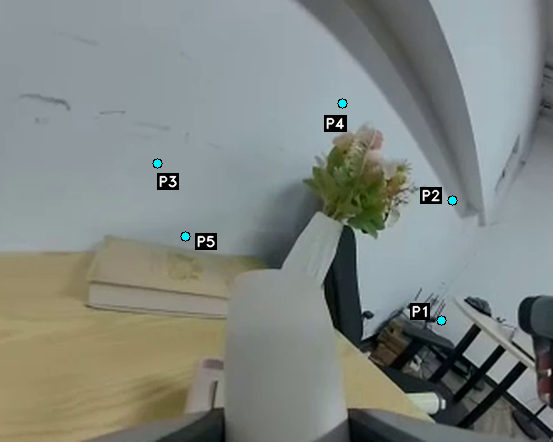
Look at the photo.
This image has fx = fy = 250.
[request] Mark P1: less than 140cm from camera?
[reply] No
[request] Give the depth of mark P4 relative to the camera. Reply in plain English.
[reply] Looking through the camera, mark P4 is about 68.6cm away.
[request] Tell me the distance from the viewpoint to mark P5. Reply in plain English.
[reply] The estimated depth of mark P5 from the camera is 55.5cm.
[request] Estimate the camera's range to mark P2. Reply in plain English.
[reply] The depth of mark P2 is 168.9cm.
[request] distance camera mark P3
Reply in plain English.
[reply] The z-distance from the camera to mark P3 is 46.4cm.
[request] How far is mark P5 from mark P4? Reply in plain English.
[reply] Straight-line distance, mark P5 to mark P4: 53.3cm.
